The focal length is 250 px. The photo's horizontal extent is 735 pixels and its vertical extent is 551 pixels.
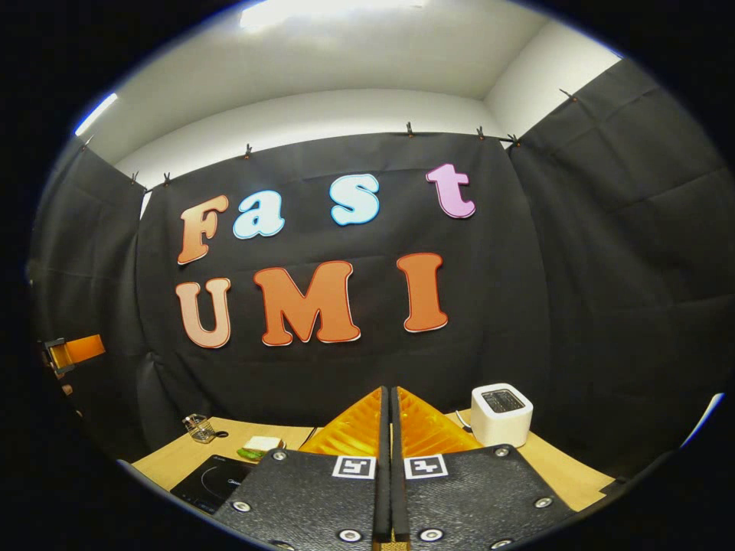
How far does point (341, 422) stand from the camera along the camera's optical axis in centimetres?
10.1

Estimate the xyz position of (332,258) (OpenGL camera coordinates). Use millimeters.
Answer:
(-123, 69, -853)

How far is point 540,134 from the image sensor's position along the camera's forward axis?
0.722 meters

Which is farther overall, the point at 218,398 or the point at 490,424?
the point at 218,398

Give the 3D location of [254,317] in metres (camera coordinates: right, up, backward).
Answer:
(-0.416, -0.172, -0.817)

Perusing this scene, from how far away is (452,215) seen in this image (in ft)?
2.942

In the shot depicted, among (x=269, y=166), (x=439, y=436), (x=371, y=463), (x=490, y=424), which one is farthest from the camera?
(x=269, y=166)

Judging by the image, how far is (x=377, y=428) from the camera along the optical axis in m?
0.094

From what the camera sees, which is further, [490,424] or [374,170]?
[374,170]

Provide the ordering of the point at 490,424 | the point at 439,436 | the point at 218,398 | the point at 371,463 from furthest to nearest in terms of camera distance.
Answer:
the point at 218,398, the point at 490,424, the point at 439,436, the point at 371,463

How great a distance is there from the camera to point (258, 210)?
92.1cm

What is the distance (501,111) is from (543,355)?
5.554 ft

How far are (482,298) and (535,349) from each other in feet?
1.187

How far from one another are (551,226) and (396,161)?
0.750m

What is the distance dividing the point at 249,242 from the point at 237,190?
12.89 inches

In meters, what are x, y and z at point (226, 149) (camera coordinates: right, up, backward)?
(-0.816, 0.805, -1.031)

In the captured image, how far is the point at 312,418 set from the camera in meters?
0.776

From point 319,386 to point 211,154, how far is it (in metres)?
1.469

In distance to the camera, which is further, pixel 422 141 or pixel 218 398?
pixel 422 141

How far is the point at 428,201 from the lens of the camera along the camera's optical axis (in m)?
0.903

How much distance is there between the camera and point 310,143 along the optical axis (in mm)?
982

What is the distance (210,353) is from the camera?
31.08 inches

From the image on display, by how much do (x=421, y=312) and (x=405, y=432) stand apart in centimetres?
76.4
